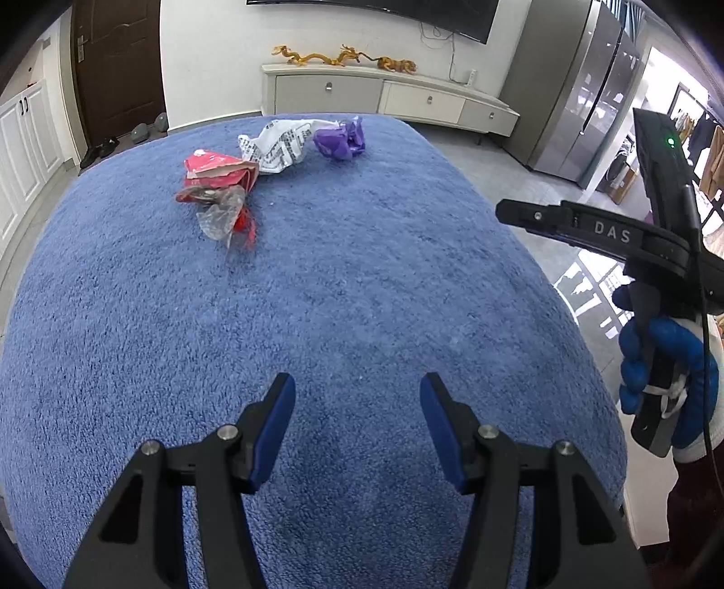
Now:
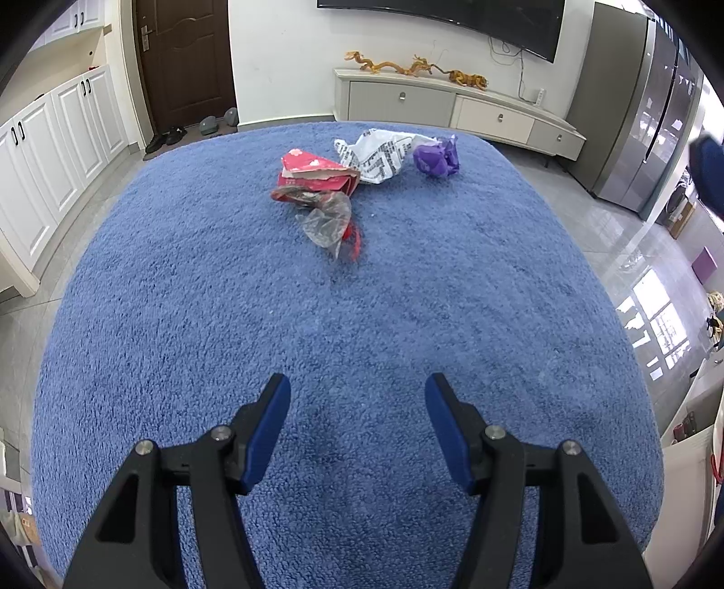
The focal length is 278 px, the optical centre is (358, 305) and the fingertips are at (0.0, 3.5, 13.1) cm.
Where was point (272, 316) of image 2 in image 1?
[177, 312]
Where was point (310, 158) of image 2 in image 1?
[212, 156]
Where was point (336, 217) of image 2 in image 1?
[228, 209]
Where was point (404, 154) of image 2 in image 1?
[304, 140]
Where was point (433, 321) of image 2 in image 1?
[329, 298]
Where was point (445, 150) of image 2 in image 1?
[347, 132]
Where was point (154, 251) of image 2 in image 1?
[80, 266]
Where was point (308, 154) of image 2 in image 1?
[211, 153]
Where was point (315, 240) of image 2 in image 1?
[209, 234]
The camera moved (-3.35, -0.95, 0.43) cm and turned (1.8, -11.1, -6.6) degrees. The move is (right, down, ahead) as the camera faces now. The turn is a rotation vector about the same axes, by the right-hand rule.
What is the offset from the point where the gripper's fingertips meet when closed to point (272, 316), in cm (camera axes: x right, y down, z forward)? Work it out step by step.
Same point in image 1: (177, 312)
Lens distortion: too large to triangulate
Depth ≈ 17.6 cm
Right of the camera ≈ -5.7 cm
Down from the camera ≈ 0.7 cm
Offset = (right, down, depth) - fingertips = (-5.7, 0.7, 17.6) - (0.0, 3.5, 13.1) = (-5.7, -2.8, 4.5) cm
Between the fingers? no
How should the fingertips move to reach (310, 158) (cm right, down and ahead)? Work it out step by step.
Same point in image 1: (212, 156)
Lens distortion: too large to triangulate
Depth ≈ 22.8 cm
Right of the camera ≈ -4.4 cm
Down from the camera ≈ -13.5 cm
Offset = (right, down, depth) - fingertips = (-4.4, -13.5, 22.8) - (0.0, 3.5, 13.1) = (-4.4, -17.0, 9.7) cm
Between the fingers? no
